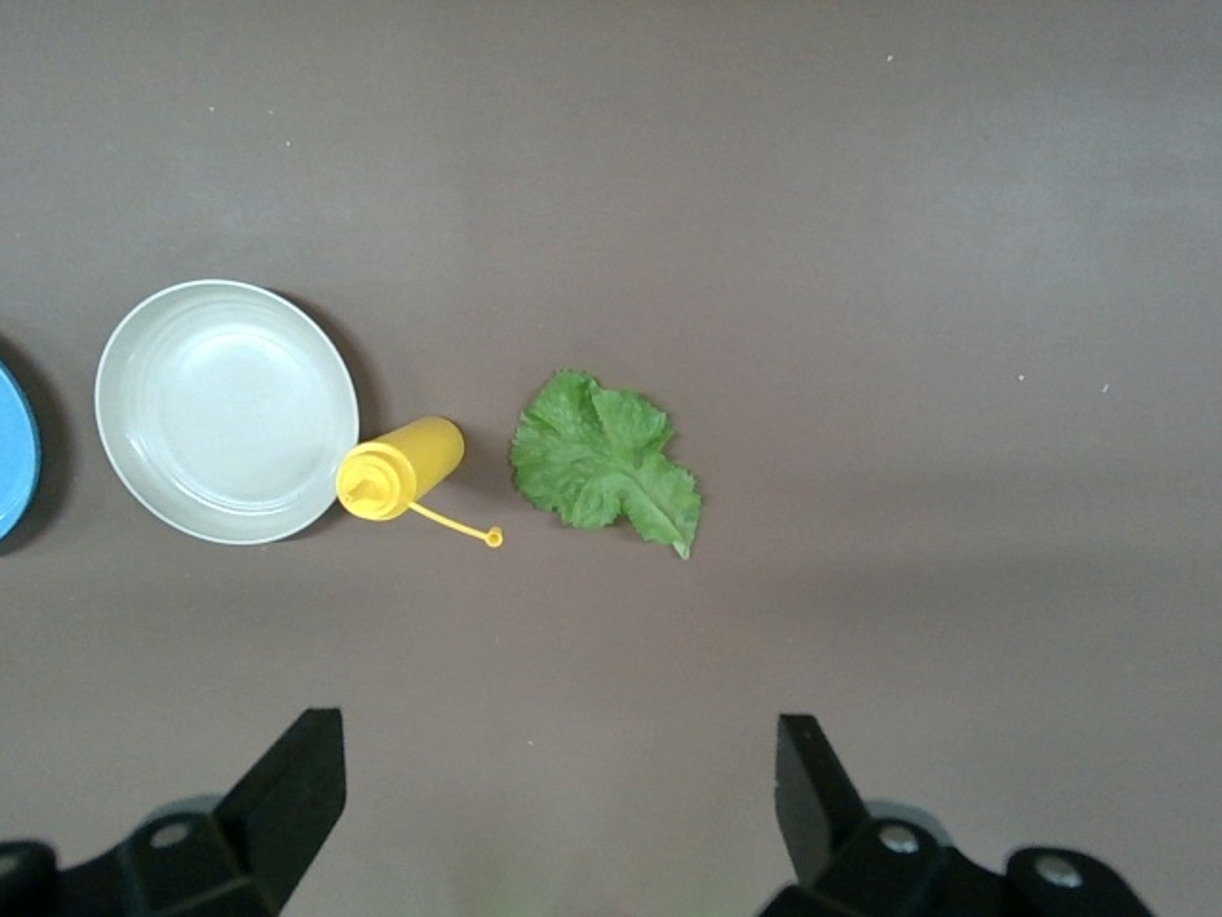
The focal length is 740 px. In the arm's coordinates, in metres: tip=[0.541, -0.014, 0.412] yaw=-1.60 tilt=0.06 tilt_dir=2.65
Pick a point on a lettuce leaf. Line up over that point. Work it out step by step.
Lettuce leaf: at (587, 453)
Going straight down, the gripper lands at: (610, 451)
Error right in the picture ~ -0.018 m
Error up in the picture ~ -0.002 m
Picture right, in the arm's axes = (cos(yaw), sin(yaw)) = (cos(-1.60), sin(-1.60)) = (-0.029, -1.000)
Picture up, in the arm's axes = (-sin(yaw), cos(yaw)) = (1.000, -0.029)
Move = error right * picture right + error up * picture up = -0.018 * (-0.029, -1.000) + (-0.002) * (1.000, -0.029) = (-0.001, 0.018) m
Goal = tip + move = (0.541, -0.014) + (-0.001, 0.018) = (0.540, 0.004) m
Length of the move = sqrt((-0.001)**2 + 0.018**2) = 0.018 m
Lined up before the move (within 0.02 m)? 0.018 < 0.02, so yes
